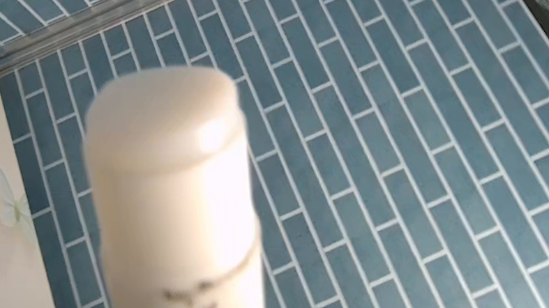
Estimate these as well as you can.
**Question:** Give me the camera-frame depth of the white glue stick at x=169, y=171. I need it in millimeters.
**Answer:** 58mm.

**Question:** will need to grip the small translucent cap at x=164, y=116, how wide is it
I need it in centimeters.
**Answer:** 2.0cm.

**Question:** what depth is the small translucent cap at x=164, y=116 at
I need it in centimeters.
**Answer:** 6.0cm.

